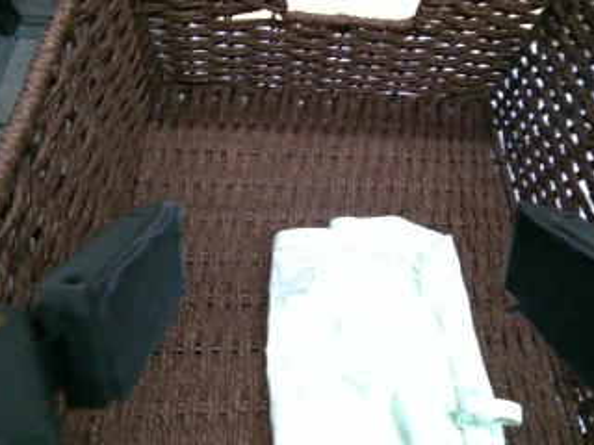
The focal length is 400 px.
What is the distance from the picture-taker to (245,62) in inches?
10.93

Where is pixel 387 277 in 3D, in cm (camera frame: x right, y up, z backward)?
(5.0, -3.1, -22.3)

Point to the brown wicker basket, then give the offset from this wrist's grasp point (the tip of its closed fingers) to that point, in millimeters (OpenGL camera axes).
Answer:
(84, 151), offset (-109, 33, -71)

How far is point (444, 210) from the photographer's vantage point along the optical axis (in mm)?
268

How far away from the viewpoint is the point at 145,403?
0.684 ft

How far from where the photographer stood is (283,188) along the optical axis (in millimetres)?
268

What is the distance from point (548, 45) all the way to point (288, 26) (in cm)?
16.2

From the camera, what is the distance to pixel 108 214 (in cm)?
21.7

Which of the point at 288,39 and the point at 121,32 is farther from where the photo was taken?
the point at 288,39

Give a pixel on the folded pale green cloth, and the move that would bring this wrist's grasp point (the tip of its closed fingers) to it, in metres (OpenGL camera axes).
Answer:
(372,334), offset (0.024, -0.057, -0.099)

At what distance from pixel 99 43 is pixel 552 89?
0.253m

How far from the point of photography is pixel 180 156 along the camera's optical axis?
0.897 feet

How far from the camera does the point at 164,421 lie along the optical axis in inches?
8.07

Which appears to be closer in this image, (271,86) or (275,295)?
(275,295)

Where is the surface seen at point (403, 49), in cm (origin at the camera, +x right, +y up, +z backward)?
(7.2, 11.7, -26.8)

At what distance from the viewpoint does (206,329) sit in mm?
226

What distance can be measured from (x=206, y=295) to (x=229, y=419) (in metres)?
0.067

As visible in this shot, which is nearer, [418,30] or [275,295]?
[275,295]

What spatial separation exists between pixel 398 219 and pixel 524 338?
104mm
